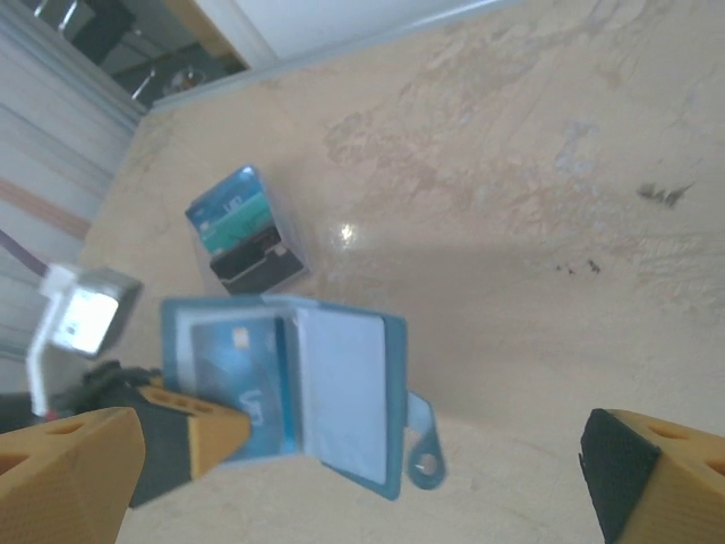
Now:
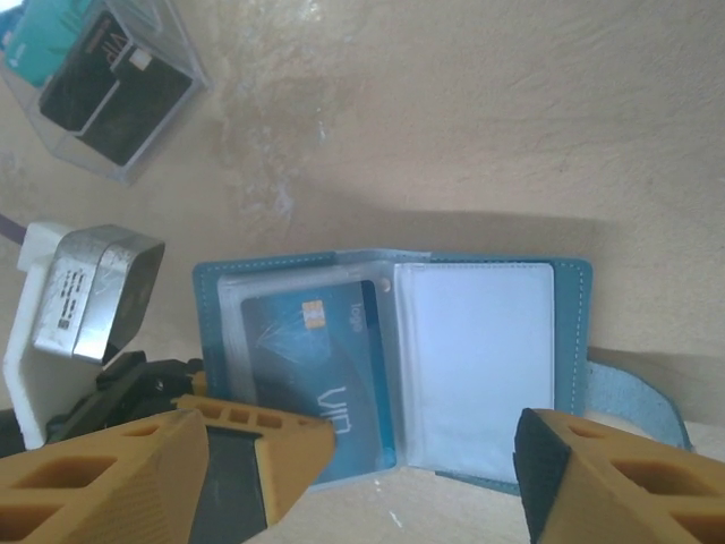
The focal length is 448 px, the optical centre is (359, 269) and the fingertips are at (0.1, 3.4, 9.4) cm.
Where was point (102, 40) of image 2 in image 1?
[264, 238]
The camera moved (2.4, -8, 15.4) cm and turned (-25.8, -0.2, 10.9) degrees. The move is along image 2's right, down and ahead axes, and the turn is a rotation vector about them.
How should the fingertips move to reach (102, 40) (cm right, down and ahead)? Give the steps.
In image 1: (264, 238)
Lens distortion: small
Corrected for the turn = (264, 238) rotated by (25.8, 0.2, -10.9) degrees = (227, 37)
Disparity in x = 227 − 102 = 125 px
Pixels from centre = 227 − 359 = -132 px
Depth = (focal length × move right − pixels from centre × move ahead) ÷ disparity = (448 × 2.4 − (-132) × 15.4) ÷ 125 = (1075.2 − (-2032.8)) ÷ 125 = 3108 ÷ 125 = 24.9 cm
Right of the camera ≈ -14.5 cm
Down from the camera ≈ -12.9 cm
Offset = (right, down, depth) − fingertips = (-14.5, -12.9, 24.9) − (0.1, 3.4, 9.4) = (-14.6, -16.3, 15.5) cm
Between the fingers? no
